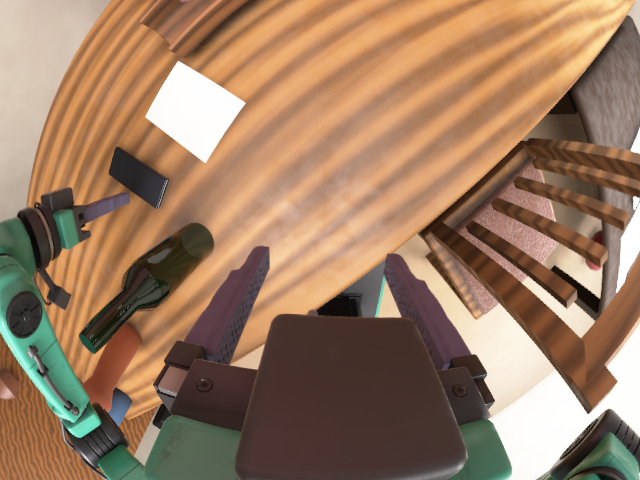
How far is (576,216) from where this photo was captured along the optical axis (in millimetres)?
1082

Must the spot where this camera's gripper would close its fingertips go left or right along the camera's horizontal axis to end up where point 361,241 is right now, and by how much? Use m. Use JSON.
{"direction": "right", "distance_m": 0.054}

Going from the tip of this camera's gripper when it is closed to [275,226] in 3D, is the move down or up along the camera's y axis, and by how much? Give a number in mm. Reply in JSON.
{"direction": "up", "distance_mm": 33}

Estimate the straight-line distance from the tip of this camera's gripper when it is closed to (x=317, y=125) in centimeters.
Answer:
20.1

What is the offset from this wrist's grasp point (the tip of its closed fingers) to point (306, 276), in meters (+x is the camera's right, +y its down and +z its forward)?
(-0.026, 0.041, 0.198)

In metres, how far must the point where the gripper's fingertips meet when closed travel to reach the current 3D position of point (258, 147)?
0.207

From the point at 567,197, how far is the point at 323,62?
0.491 meters

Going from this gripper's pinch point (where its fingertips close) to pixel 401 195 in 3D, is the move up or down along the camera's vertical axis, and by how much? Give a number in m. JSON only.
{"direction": "up", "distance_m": 0.076}

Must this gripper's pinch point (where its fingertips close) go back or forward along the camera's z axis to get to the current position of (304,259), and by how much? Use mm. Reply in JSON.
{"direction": "forward", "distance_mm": 187}

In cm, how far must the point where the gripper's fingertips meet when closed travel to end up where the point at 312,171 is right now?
17.6

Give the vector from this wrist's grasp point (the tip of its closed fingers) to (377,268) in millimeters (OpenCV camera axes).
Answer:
(227, 101, 793)

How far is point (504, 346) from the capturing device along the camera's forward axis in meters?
1.503

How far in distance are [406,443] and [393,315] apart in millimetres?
1451

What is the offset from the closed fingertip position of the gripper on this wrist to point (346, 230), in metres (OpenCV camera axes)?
(0.032, -0.028, 0.170)

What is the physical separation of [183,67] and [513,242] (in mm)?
897

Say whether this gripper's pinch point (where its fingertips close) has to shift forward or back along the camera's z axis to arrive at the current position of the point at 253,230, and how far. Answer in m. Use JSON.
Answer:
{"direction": "forward", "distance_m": 0.172}

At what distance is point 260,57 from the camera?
25.2cm

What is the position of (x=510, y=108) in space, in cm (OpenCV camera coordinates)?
(30.0, -20.7, 25.9)

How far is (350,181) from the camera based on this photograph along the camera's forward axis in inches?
12.34

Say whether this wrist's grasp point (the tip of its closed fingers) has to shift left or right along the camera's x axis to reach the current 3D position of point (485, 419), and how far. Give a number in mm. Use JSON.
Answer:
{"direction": "right", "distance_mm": 36}
